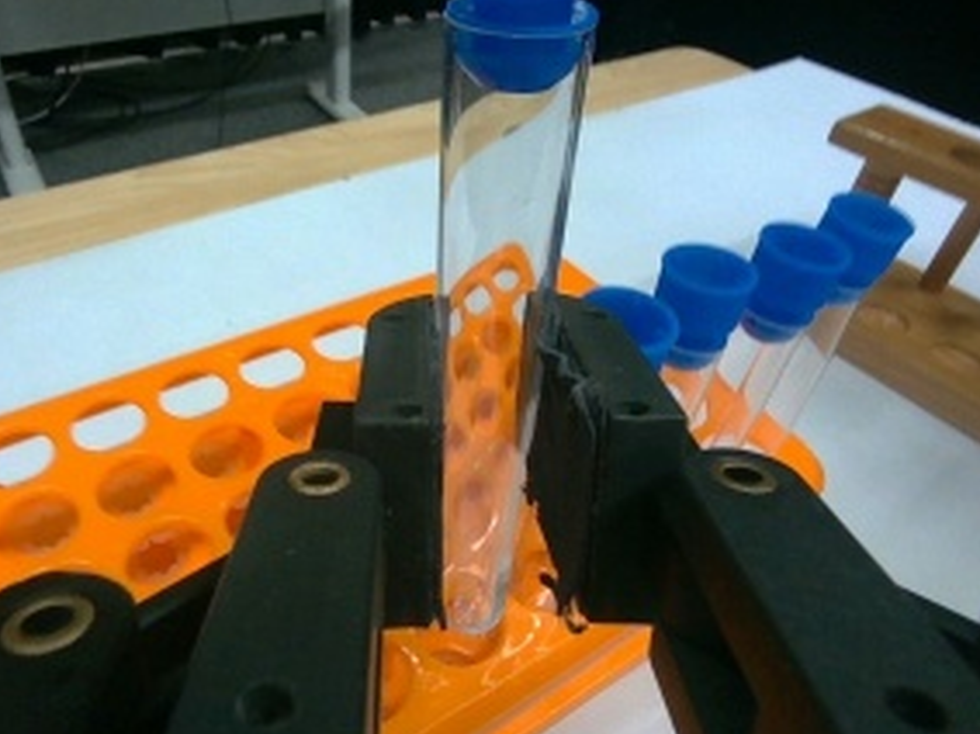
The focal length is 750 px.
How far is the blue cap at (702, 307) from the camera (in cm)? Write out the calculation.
Real size ≈ 1.4 cm
Opposite edges: (660, 286), (734, 323)
Size in pixels = √((734 - 660)² + (323 - 286)²) = 83 px
Depth = focal length × real size / size in pixels = 750 × 1.4 / 83 = 12.7 cm
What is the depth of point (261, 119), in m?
1.81
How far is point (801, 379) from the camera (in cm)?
17.1
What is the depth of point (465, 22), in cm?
6.0
